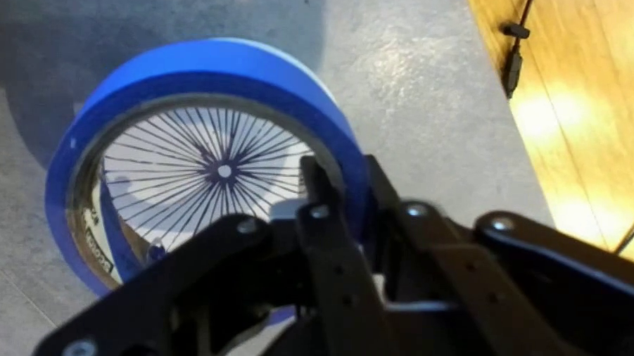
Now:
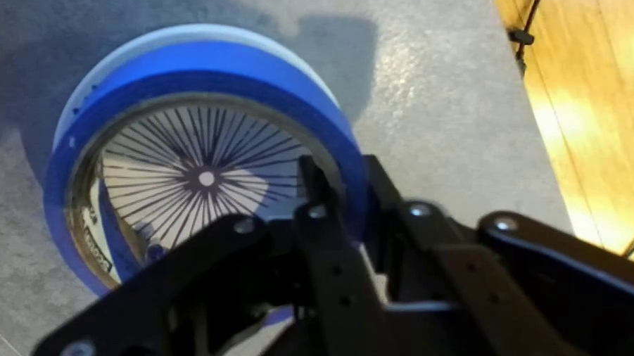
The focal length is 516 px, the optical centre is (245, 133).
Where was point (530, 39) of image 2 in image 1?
[526, 33]
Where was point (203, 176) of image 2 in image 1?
[221, 168]
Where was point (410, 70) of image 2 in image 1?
[400, 72]
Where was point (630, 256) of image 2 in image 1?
[629, 246]
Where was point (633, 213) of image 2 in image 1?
[631, 201]
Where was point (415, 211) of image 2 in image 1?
on the gripper
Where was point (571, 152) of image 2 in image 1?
[569, 143]
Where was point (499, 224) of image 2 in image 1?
on the gripper
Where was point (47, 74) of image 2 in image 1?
[86, 83]
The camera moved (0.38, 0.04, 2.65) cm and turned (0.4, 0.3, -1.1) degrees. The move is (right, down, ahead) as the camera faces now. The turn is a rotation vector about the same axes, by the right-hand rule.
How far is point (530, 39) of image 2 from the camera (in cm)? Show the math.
In image 1: (526, 33)
Lens distortion: small
With the camera's turn undone = (526, 33) rotated by (-0.4, -0.3, 1.1) degrees = (524, 42)
Shift in x = 524 - 530 = -6 px, too small to triangulate
Depth ≈ 91.6 cm
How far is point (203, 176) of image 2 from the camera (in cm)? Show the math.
In image 1: (221, 168)
Lens distortion: small
With the camera's turn undone = (221, 168) rotated by (-0.4, -0.3, 1.1) degrees = (218, 171)
Shift in x = 218 - 203 = 15 px
Pixels from centre = 218 - 245 = -27 px
Depth = (focal length * move right - pixels from centre * move ahead) / shift = (516 * 0.38 - (-27) * 2.65) / 15 = (196.08 - (-71.55)) / 15 = 267.63 / 15 = 17.8 cm
